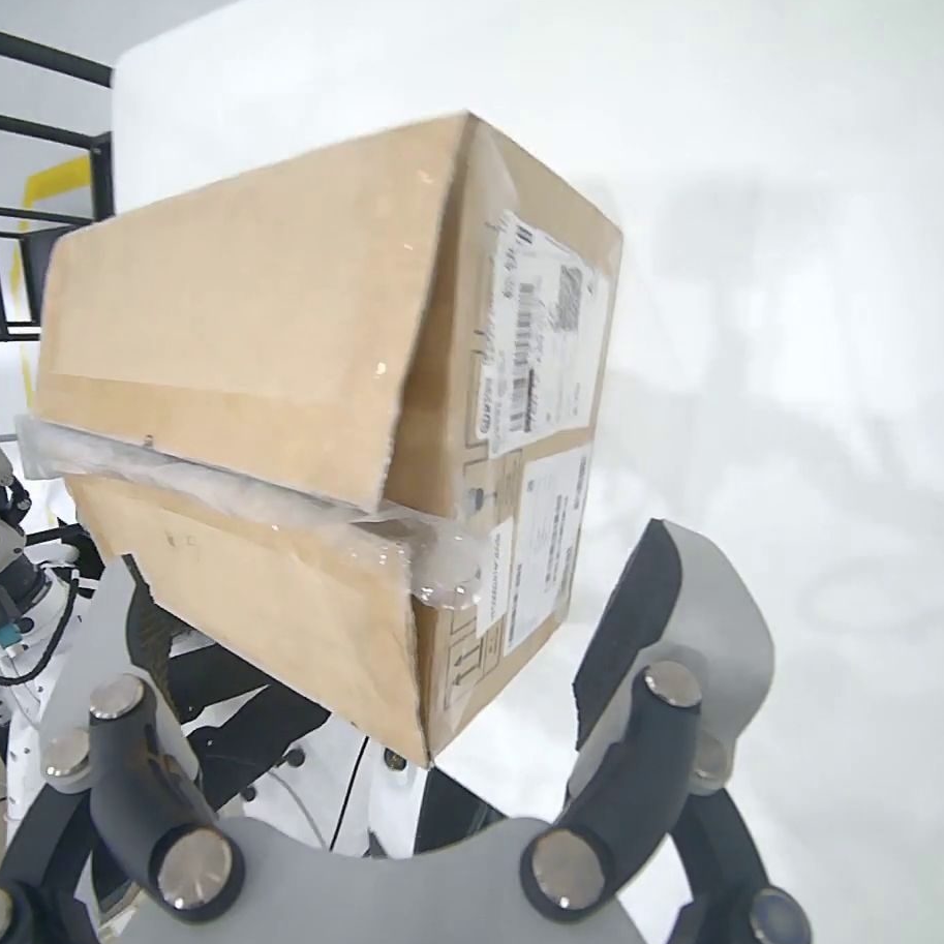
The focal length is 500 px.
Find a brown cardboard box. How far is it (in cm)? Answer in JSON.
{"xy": [367, 323], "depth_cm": 16.2}
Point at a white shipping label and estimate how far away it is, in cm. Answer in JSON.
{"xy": [551, 508], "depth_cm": 25.7}
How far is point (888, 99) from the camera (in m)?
0.171
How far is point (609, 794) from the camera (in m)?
0.066
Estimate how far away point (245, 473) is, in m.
0.201
